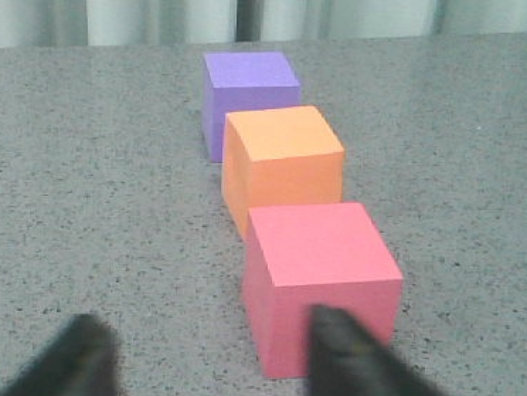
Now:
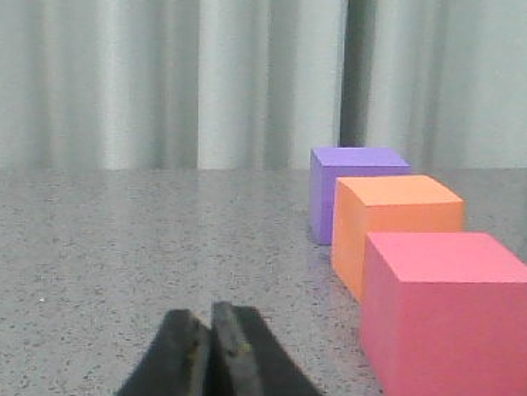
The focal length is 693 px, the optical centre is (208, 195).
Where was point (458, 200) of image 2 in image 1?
[340, 150]
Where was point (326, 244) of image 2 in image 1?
[217, 164]
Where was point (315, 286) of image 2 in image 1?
[204, 221]
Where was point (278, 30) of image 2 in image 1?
out of view
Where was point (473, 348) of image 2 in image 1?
hidden
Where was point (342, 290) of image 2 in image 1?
[229, 225]
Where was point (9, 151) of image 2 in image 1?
out of view
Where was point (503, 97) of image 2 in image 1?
out of view
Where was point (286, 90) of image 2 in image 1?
out of view
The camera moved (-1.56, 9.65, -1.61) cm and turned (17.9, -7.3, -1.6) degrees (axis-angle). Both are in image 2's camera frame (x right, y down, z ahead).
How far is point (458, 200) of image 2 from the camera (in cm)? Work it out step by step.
Match in image 1: (340, 150)
Lens distortion: small
Corrected for the turn = (340, 150) rotated by (-17.9, 7.3, 1.6) degrees = (439, 378)
Disparity in y = 378 − 200 = 178 px
Pixels from centre = 378 − 195 = 183 px
Depth = (focal length × move down − pixels from centre × move ahead) / disparity = (693 × 9.65 − 183 × (-1.61)) / 178 = (6687.45 − (-294.63)) / 178 = 6982.08 / 178 = 39.2 cm
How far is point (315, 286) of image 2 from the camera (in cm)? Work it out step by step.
Match in image 1: (204, 221)
Lens distortion: small
Corrected for the turn = (204, 221) rotated by (-17.9, 7.3, 1.6) degrees = (292, 450)
Disparity in y = 450 − 286 = 164 px
Pixels from centre = 450 − 195 = 255 px
Depth = (focal length × move down − pixels from centre × move ahead) / disparity = (693 × 9.65 − 255 × (-1.61)) / 164 = (6687.45 − (-410.55)) / 164 = 7098 / 164 = 43.3 cm
